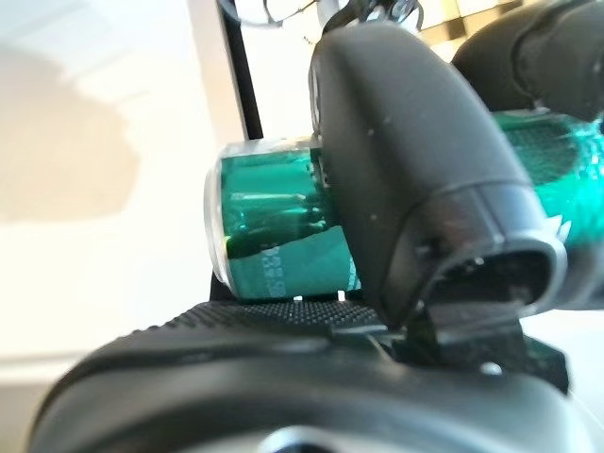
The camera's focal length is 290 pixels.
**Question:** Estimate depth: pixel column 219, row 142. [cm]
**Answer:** That's 33.4 cm.

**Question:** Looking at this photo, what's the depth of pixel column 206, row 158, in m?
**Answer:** Looks like 0.338 m.

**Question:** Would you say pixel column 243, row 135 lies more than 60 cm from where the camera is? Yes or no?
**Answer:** No

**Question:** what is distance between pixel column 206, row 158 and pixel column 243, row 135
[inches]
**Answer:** I'd say 2.1 in.

